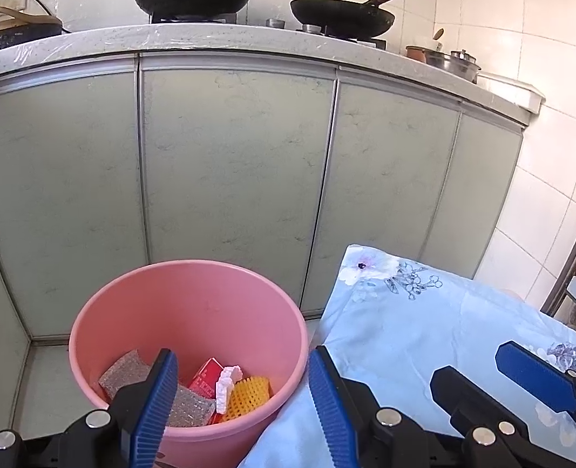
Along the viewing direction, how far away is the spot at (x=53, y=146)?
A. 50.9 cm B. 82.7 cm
A
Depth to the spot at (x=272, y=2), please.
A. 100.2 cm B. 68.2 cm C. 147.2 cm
A
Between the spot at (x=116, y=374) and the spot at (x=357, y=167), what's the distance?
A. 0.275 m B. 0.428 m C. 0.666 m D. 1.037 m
C
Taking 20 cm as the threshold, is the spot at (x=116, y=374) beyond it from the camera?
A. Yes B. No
A
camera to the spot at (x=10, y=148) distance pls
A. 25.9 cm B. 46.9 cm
B
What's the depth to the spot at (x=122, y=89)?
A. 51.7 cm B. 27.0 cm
A
